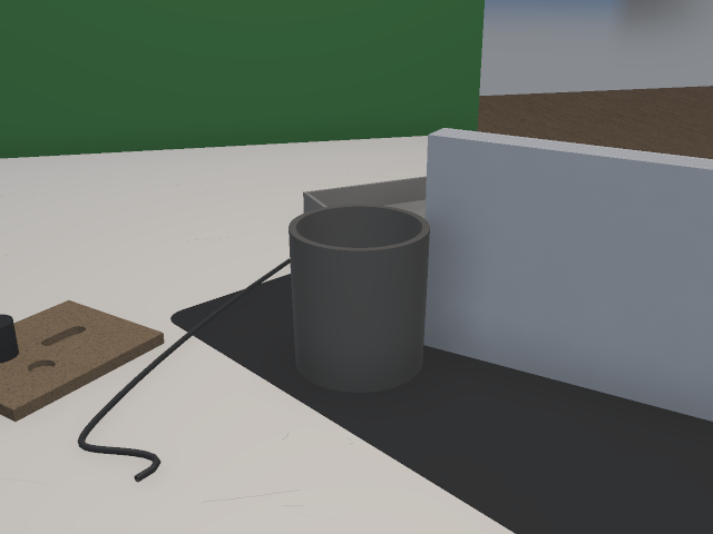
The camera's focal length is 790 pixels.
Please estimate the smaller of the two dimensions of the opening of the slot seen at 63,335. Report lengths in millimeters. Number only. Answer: 13
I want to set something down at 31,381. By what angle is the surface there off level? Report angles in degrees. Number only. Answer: 0
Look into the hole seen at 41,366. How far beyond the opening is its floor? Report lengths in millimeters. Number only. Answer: 4
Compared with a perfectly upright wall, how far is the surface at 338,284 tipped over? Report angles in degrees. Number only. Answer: 1
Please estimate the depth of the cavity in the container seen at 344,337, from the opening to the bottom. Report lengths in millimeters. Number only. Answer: 90
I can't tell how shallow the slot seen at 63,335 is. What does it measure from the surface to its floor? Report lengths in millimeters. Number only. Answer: 6
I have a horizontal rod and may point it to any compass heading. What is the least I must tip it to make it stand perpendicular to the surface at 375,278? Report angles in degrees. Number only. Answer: 1
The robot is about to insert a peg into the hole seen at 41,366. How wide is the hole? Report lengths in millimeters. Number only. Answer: 17
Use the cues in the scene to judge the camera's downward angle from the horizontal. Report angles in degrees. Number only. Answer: 22
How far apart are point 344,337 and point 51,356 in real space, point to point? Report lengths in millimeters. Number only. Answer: 200
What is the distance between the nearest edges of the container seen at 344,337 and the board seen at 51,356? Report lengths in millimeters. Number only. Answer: 97
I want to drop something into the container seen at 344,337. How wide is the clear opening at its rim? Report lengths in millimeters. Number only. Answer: 80
